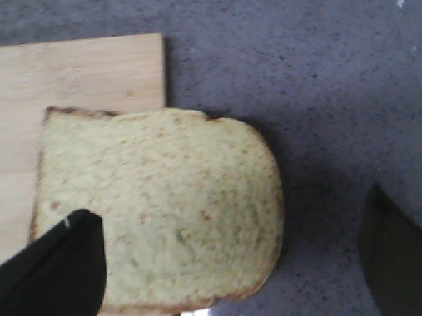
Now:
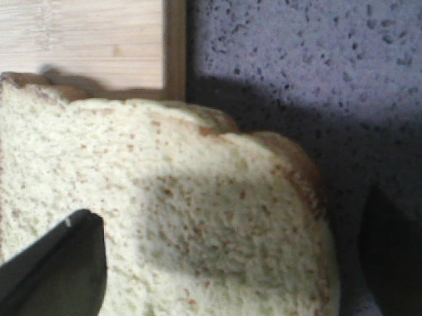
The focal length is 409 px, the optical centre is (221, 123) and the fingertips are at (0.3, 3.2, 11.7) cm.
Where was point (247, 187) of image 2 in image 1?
[234, 142]
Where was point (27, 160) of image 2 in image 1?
[70, 162]
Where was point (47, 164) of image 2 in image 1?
[90, 160]
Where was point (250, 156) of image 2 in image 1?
[234, 126]
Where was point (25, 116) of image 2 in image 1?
[71, 131]
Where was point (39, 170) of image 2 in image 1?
[82, 166]
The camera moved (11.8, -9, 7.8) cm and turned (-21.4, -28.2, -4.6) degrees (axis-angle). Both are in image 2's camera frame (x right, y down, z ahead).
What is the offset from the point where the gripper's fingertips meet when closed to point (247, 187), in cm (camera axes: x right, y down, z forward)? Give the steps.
Match in image 1: (234, 142)
Lens distortion: small
With the camera's turn undone = (234, 142) rotated by (21.4, 28.2, 4.6) degrees = (473, -18)
Disparity in x = 473 - 247 = 226 px
Pixels from centre = 473 - 221 = 252 px
Depth = (focal length * move right - pixels from centre * move ahead) / disparity = (409 * 11.8 - 252 * 7.8) / 226 = (4826.2 - 1965.6) / 226 = 2860.6 / 226 = 12.7 cm
Right of the camera = (x - centre x) * depth / focal length = (247 - 221) * 12.7 / 409 = 0.8 cm
Down from the camera = (y - centre y) * depth / focal length = (187 - 123) * 12.7 / 409 = 2.0 cm
From the fingertips = (right, down, depth) - fingertips = (0.8, 2.0, 12.7) - (0.3, 3.2, 11.7) = (0.5, -1.2, 1.0) cm
Between the fingers? maybe
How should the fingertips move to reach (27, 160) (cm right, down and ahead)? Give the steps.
Match in image 1: (70, 162)
Lens distortion: small
With the camera's turn undone = (70, 162) rotated by (21.4, 28.2, 4.6) degrees = (282, 1)
Disparity in x = 282 - 27 = 255 px
Pixels from centre = 282 - 221 = 61 px
Depth = (focal length * move right - pixels from centre * move ahead) / disparity = (409 * 11.8 - 61 * 7.8) / 255 = (4826.2 - 475.8) / 255 = 4350.4 / 255 = 17.1 cm
Right of the camera = (x - centre x) * depth / focal length = (27 - 221) * 17.1 / 409 = -8.1 cm
Down from the camera = (y - centre y) * depth / focal length = (160 - 123) * 17.1 / 409 = 1.5 cm
From the fingertips = (right, down, depth) - fingertips = (-8.1, 1.5, 17.1) - (0.3, 3.2, 11.7) = (-8.4, -1.7, 5.4) cm
Between the fingers? no
